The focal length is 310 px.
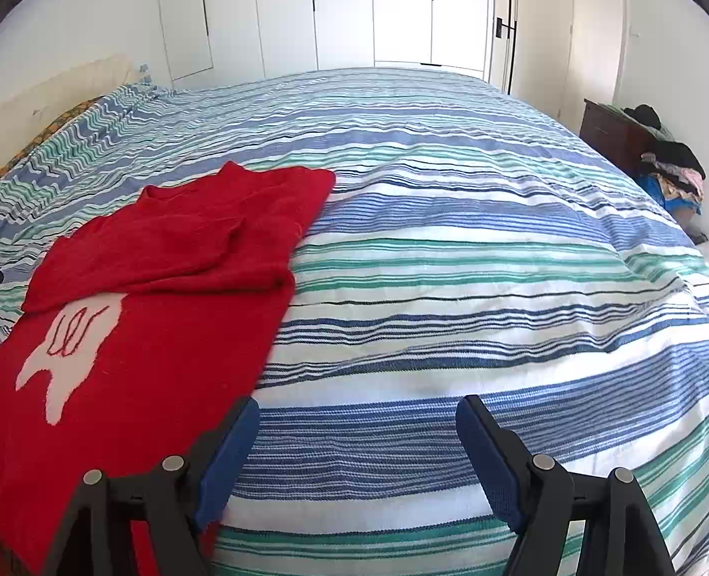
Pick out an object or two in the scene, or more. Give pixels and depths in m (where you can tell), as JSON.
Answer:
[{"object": "white motif", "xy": [68, 344]}, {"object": "red sweater", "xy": [151, 294], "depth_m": 0.201}, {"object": "striped bedspread", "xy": [452, 274], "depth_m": 0.204}, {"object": "dark wooden stand", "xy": [612, 134]}]

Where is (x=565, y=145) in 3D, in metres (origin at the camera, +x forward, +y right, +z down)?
(0.438, 0.394, -0.281)

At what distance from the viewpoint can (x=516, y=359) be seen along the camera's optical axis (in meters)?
0.146

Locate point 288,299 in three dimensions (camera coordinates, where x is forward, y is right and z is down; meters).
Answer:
(0.192, -0.041, 0.007)

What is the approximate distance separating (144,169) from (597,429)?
0.710 m

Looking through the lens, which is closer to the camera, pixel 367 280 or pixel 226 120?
pixel 367 280

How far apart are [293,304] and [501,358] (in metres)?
0.126

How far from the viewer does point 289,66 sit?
5.787 ft

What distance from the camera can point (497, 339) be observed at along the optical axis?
159 mm

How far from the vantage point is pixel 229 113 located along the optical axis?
2.339 ft

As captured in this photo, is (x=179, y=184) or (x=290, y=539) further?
(x=179, y=184)

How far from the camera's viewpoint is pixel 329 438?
0.397 ft

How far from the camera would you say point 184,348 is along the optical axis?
159 mm

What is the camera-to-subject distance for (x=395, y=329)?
0.171m

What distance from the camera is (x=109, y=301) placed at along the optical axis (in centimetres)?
20.1

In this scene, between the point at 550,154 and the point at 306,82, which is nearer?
the point at 550,154

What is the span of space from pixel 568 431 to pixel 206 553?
17.1 centimetres

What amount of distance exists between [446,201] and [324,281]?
0.489 ft
